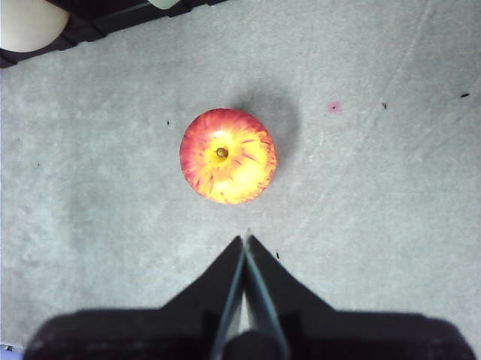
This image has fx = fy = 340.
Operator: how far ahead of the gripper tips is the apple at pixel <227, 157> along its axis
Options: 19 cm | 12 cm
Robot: 12 cm
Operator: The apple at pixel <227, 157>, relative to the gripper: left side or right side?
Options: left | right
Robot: left
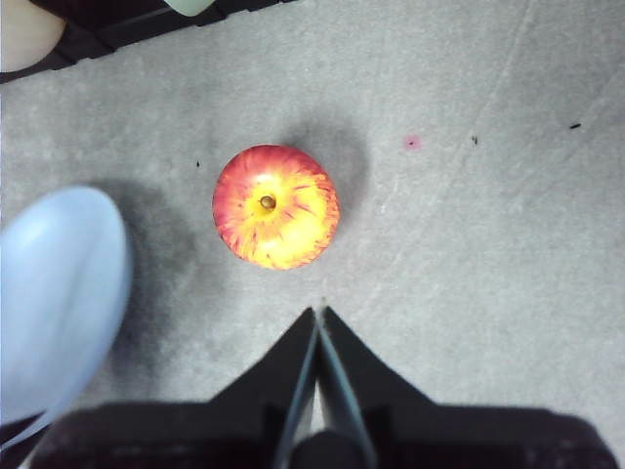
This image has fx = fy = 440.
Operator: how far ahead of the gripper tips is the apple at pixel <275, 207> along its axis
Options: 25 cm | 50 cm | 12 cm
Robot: 12 cm
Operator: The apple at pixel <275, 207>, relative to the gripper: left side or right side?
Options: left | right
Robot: left
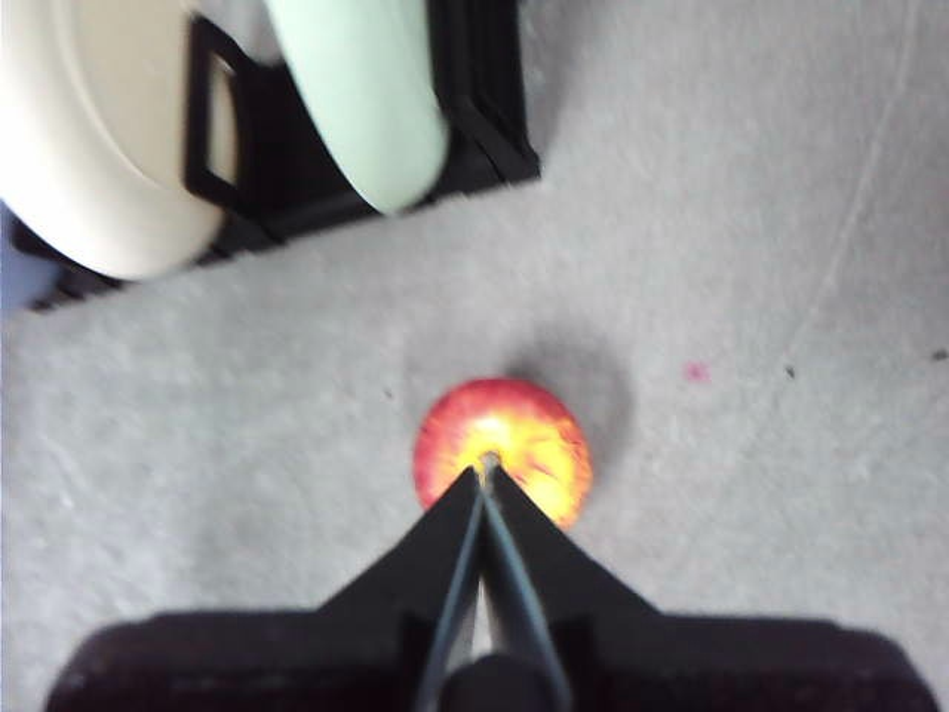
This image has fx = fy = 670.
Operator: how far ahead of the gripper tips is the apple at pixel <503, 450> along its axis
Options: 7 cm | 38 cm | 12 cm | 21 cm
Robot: 12 cm
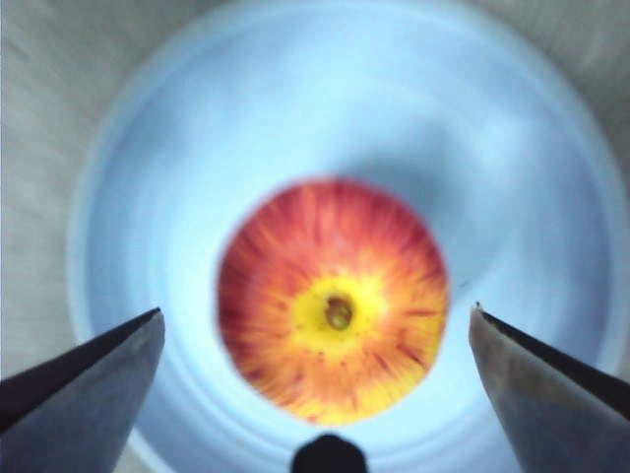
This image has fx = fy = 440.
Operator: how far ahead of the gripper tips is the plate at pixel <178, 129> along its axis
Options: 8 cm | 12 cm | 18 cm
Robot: 8 cm
